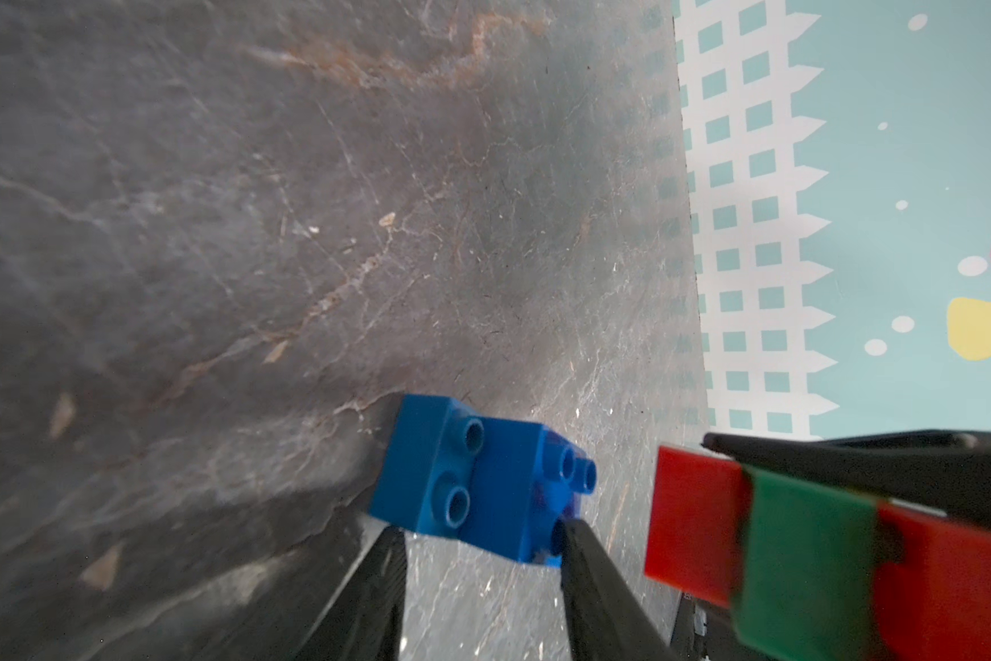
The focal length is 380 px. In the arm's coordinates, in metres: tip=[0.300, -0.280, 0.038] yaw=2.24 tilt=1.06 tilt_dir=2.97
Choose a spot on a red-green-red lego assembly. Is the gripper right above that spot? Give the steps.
Red-green-red lego assembly: pixel (804, 567)
Where the gripper would land: (479, 545)
Gap right in the picture: about 0.028 m
Gap up in the picture: about 0.001 m
Picture right, in the arm's axes = (cos(yaw), sin(yaw)) = (cos(2.24), sin(2.24)) = (-0.620, 0.784)
Picture up, in the arm's axes = (-sin(yaw), cos(yaw)) = (-0.784, -0.620)
Move = gap right * picture right + gap up * picture up = 0.028 * (-0.620, 0.784) + 0.001 * (-0.784, -0.620) = (-0.018, 0.021) m
Target = tip + move = (0.300, -0.280) + (-0.018, 0.021) = (0.282, -0.259) m
Distance to move = sqrt((-0.018)^2 + 0.021^2) = 0.028 m
Lined up (within 0.02 m)? 0.028 >= 0.02, so no
